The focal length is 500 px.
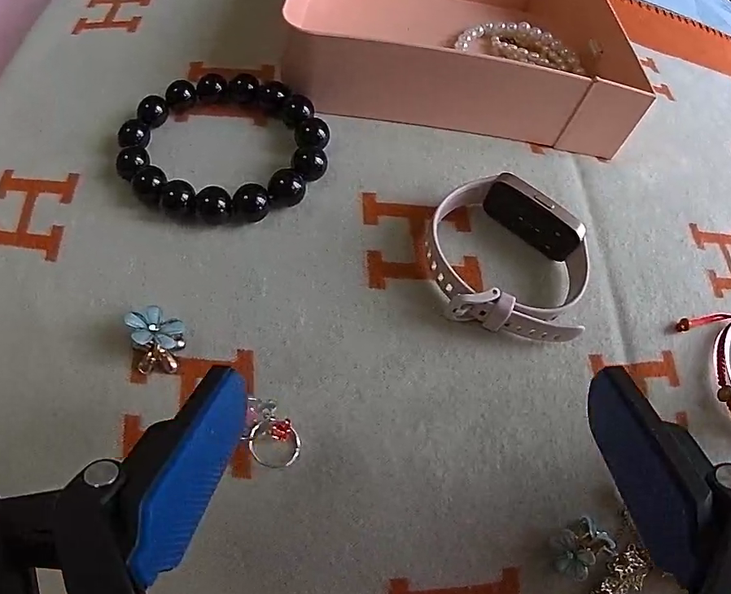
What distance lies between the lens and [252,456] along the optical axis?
0.16 m

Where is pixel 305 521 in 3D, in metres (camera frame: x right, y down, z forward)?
(-0.020, 0.073, 0.151)

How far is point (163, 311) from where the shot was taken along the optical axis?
0.573ft

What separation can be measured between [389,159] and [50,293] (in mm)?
156

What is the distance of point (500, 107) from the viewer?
212 mm

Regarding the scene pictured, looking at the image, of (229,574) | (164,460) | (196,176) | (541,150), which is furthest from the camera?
(541,150)

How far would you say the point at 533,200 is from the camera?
186 millimetres

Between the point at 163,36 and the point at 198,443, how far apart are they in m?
0.24

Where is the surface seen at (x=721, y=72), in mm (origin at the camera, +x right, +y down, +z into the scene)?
(294, -181, 307)

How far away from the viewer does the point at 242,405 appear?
0.385 ft

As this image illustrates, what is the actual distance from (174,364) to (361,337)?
68 millimetres

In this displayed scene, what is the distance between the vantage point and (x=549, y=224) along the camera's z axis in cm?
18.9

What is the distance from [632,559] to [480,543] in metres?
0.06

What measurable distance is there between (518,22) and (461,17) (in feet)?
0.13

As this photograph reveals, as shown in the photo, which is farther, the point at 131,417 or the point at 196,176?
the point at 196,176

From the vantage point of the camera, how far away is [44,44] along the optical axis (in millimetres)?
227

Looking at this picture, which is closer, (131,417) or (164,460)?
(164,460)

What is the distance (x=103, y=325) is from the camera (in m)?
0.17

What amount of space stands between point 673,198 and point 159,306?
10.03 inches

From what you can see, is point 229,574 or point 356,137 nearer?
point 229,574

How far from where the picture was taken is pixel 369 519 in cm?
15.4

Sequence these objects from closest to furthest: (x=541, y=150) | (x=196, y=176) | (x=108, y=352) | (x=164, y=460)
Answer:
(x=164, y=460), (x=108, y=352), (x=196, y=176), (x=541, y=150)

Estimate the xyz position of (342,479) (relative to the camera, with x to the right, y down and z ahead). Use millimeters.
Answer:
(-8, 60, 158)
